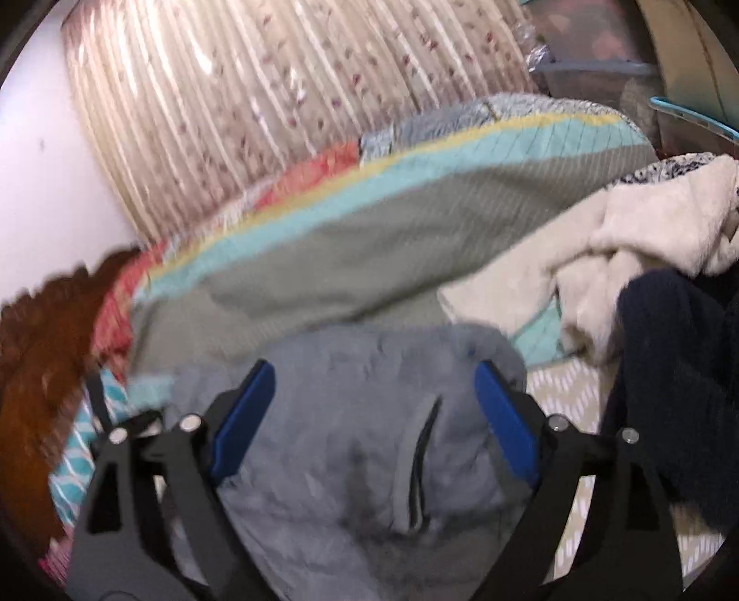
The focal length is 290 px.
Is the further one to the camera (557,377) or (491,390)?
(557,377)

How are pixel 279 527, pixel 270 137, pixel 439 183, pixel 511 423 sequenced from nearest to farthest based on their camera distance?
pixel 511 423 < pixel 279 527 < pixel 439 183 < pixel 270 137

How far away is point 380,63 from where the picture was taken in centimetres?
82.2

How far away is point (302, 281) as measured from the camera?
48.5cm

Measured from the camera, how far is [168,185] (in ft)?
3.446

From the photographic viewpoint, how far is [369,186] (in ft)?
1.560

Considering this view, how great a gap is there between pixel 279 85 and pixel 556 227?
1.064 m

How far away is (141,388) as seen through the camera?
56.2 centimetres

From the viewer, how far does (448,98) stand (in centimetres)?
94.6

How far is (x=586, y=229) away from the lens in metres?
0.285

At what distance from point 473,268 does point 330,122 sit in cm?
89.5

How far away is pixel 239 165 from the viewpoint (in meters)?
1.032

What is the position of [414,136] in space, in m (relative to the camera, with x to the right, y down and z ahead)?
(0.081, -0.328, 0.513)

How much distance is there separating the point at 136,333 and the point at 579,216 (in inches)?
42.24

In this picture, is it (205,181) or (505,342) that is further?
(205,181)

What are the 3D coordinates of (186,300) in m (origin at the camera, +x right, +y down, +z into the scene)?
(-0.486, 0.010, 0.621)

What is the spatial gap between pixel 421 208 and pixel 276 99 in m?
0.888
